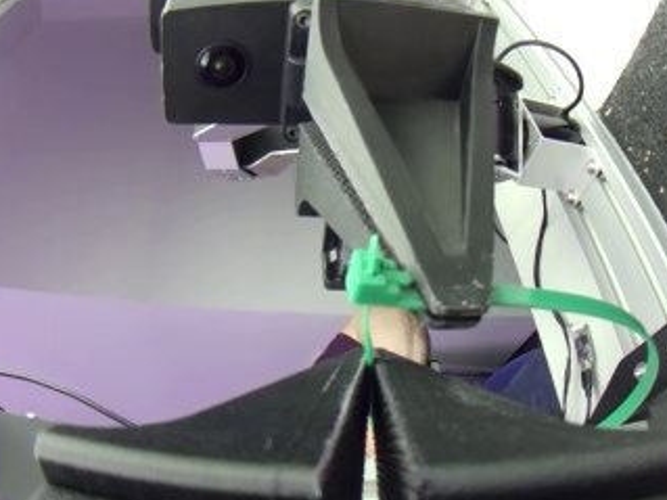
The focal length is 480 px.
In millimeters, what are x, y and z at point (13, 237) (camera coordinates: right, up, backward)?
(-1100, 32, -1363)

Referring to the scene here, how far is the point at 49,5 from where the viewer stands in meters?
2.287

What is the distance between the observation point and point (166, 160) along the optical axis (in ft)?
5.592

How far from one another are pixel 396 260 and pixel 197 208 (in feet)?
5.239

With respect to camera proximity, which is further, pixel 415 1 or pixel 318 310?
pixel 318 310

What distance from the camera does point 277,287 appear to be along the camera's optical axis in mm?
1479

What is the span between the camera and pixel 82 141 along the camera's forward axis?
167.5 centimetres

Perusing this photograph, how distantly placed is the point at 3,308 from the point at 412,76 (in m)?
1.598

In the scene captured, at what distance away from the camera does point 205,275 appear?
145.5 centimetres

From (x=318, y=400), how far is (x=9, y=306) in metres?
1.593

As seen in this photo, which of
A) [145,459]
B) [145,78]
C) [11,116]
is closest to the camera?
[145,459]

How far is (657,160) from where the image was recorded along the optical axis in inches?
12.58

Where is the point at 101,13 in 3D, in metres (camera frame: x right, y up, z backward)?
(-1.381, 1.344, -2.281)

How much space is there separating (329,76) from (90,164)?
1.792 meters

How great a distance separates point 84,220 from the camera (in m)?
1.471

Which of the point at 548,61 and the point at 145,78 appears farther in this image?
the point at 145,78

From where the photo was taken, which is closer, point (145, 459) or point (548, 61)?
point (145, 459)

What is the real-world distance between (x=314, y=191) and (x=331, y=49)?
0.039 meters

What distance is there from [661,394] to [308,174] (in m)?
0.288

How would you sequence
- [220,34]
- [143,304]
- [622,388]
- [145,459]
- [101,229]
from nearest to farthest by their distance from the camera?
[145,459] → [220,34] → [622,388] → [143,304] → [101,229]

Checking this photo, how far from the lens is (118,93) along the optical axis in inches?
74.34

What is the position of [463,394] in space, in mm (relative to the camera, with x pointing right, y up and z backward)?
(20, -23, -71)

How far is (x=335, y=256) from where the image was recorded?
0.190 meters
